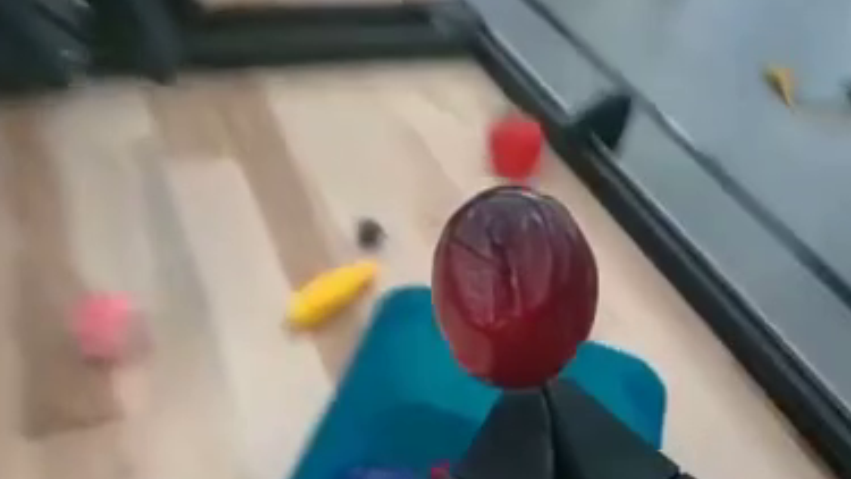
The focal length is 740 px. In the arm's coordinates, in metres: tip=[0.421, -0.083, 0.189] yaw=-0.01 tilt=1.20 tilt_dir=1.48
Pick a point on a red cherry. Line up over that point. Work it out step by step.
Red cherry: at (516, 269)
Spot straight below the gripper: (540, 405)
Gap right in the image ≈ -0.010 m
Gap up in the image ≈ 0.004 m
Image right, in the arm's axes = (cos(yaw), sin(yaw)) = (cos(-0.01), sin(-0.01)) = (1.000, -0.010)
Image up, in the arm's axes = (-sin(yaw), cos(yaw)) = (0.010, 1.000)
Move = gap right × image right + gap up × image up = -0.010 × (1.000, -0.010) + 0.004 × (0.010, 1.000) = (-0.010, 0.004) m
Goal = tip + move = (0.421, -0.083) + (-0.010, 0.004) = (0.411, -0.079) m
Distance to move = √((-0.010)² + 0.004²) = 0.011 m
Lined up already (within 0.02 m)? 0.011 < 0.02, so yes
